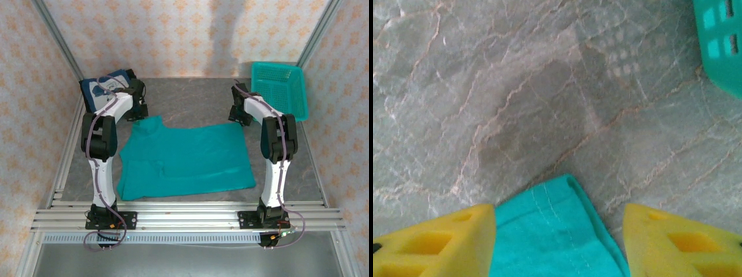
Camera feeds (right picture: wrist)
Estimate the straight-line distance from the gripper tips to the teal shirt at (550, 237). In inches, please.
1.2 in
